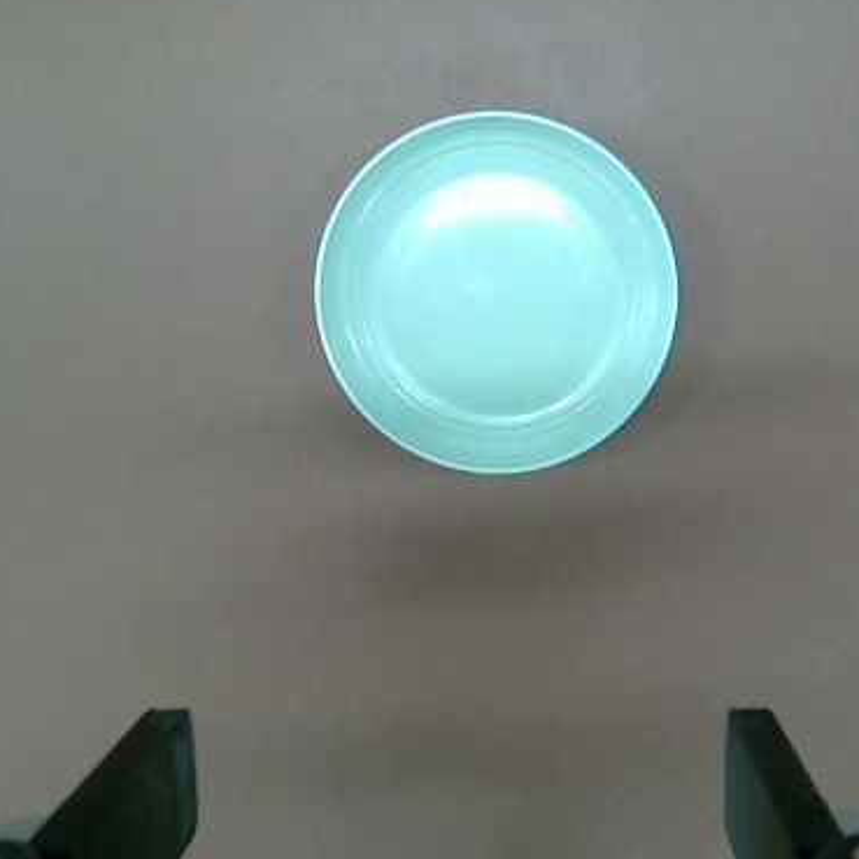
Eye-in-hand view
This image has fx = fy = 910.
Aligning the fingers with the green plate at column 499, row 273, as seen in the wrist camera, takes a vertical move of 10 cm up.
Along the gripper's pointing direction, the green plate lies ahead of the fingertips by 36 cm.
